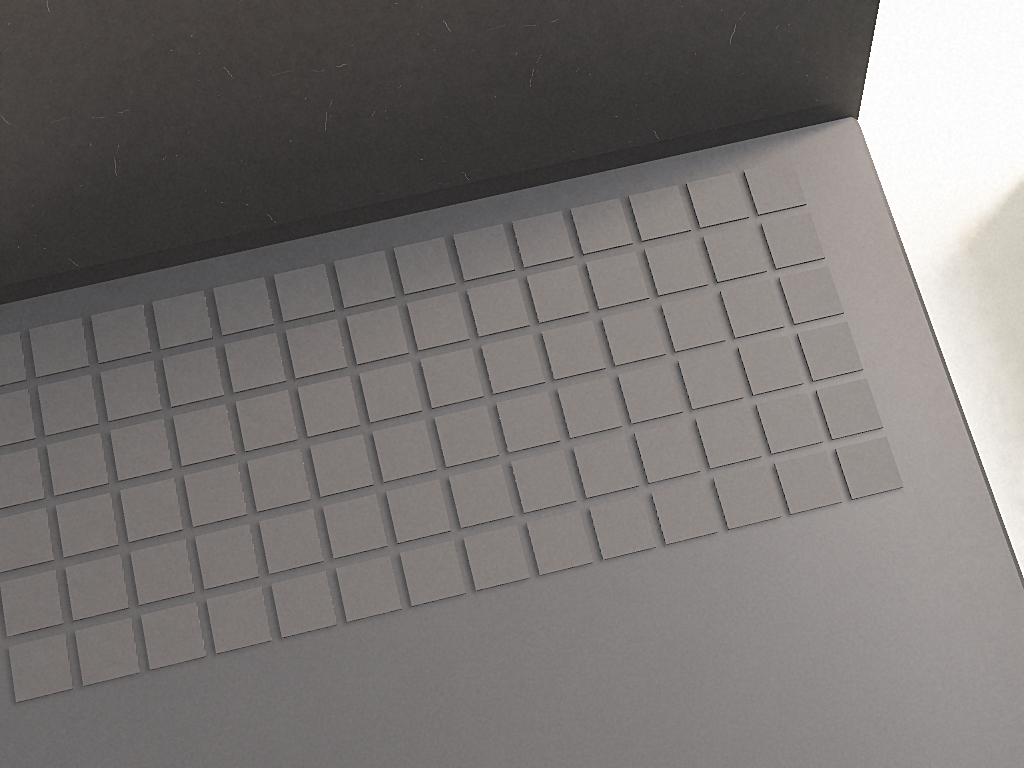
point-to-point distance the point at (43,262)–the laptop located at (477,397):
137mm
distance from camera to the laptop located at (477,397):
450mm
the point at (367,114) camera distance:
431mm
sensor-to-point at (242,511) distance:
438mm
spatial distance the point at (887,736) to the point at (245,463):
201mm
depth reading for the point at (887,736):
419mm
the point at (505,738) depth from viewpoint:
418mm
